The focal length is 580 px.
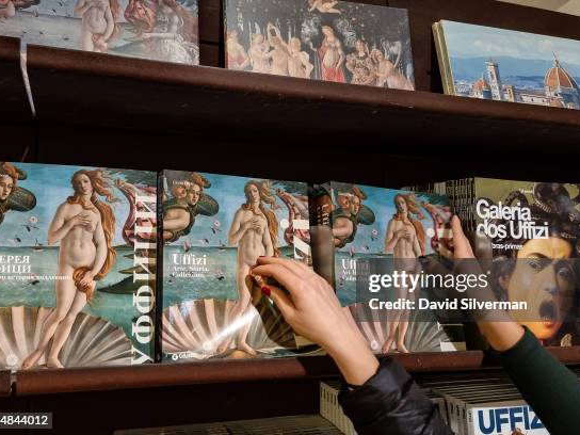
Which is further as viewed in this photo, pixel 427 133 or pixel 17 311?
pixel 427 133

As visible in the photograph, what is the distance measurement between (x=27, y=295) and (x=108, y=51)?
442 mm

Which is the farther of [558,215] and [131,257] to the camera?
[558,215]

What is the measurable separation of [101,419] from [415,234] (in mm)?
723

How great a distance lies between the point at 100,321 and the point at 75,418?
1.15ft

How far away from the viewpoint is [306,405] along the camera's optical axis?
4.14ft

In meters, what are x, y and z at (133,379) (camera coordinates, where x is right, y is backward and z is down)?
(-0.23, -0.84, 0.23)

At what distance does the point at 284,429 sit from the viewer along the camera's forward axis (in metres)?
1.09

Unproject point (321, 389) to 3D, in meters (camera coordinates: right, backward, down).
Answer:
(0.07, -1.21, 0.36)

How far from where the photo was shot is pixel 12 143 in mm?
1146

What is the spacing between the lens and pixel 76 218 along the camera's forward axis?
938 millimetres

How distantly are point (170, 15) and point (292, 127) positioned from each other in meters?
0.31

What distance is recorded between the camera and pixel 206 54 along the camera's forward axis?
1.29 m

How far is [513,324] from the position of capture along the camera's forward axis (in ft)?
3.43

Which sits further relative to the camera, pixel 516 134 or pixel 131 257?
pixel 516 134

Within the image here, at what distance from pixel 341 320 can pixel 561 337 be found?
1.61ft

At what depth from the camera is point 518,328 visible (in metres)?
1.04

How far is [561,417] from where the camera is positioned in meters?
0.96

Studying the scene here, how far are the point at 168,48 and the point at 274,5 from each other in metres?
0.24

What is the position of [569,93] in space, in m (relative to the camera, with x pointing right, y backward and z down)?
(0.64, -1.31, -0.28)

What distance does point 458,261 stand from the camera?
112 cm
